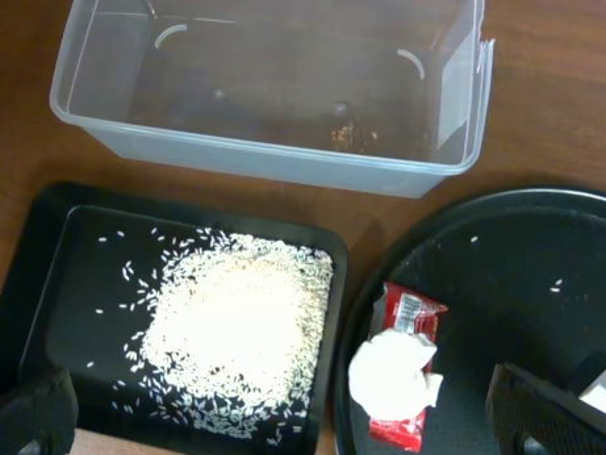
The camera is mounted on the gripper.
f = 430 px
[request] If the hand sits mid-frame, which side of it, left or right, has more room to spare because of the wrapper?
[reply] left
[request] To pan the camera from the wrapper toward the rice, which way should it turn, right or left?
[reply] left
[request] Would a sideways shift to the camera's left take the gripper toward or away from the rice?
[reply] toward
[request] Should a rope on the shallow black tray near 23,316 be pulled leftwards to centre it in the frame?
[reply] no
